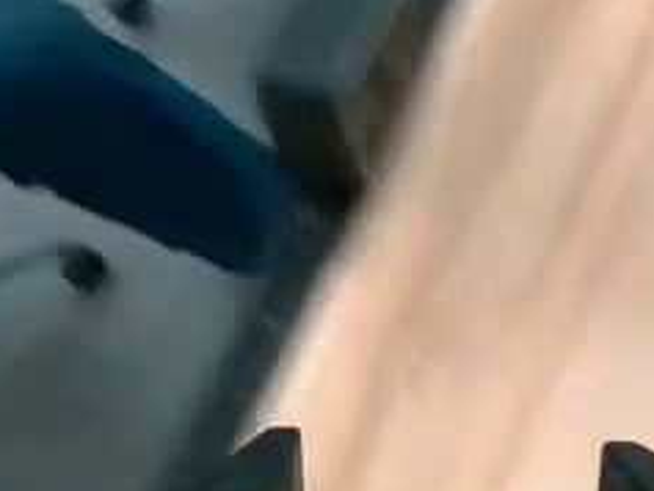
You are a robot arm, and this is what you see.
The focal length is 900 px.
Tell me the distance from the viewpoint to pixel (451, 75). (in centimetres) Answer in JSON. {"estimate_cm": 28.1}
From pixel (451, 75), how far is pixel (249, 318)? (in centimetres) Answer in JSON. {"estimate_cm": 10.0}
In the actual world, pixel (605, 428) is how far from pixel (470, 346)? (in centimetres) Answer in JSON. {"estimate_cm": 4.1}
